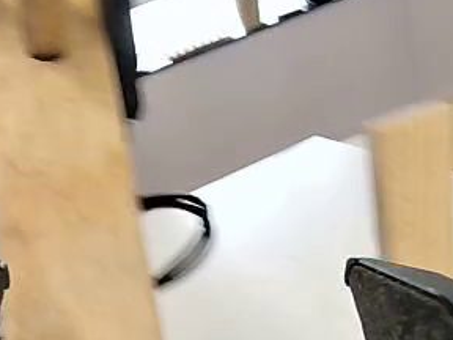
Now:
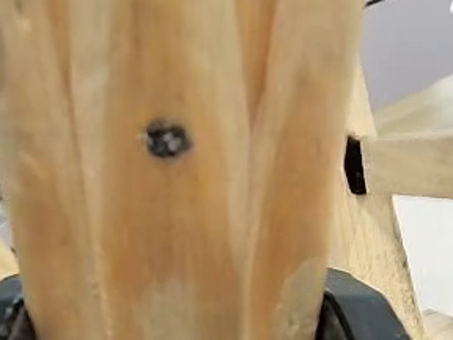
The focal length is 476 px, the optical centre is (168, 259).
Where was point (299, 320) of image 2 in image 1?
out of view
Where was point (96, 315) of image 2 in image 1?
out of view
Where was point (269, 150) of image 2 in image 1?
out of view
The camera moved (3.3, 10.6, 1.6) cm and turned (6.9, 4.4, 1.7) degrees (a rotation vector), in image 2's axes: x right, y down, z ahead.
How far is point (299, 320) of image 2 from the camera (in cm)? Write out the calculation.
Same point in image 1: out of view, so can't triangulate
Estimated depth: about 6.9 cm
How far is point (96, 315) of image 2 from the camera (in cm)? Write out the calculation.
Same point in image 1: out of view, so can't triangulate
Estimated depth: about 6.8 cm
